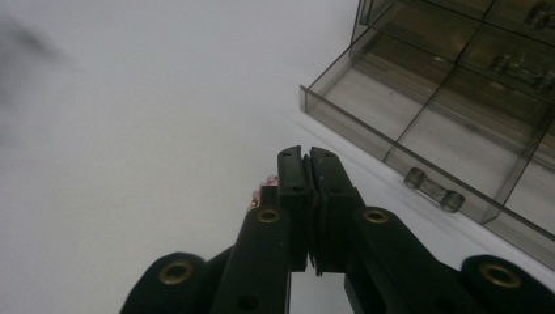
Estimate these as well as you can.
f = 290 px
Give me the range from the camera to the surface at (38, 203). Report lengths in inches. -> 8.3 in.
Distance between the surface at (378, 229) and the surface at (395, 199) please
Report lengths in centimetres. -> 14.1 cm.
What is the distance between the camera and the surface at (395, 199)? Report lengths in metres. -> 0.195 m.
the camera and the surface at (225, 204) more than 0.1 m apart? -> Yep.
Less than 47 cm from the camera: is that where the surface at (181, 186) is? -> Yep.
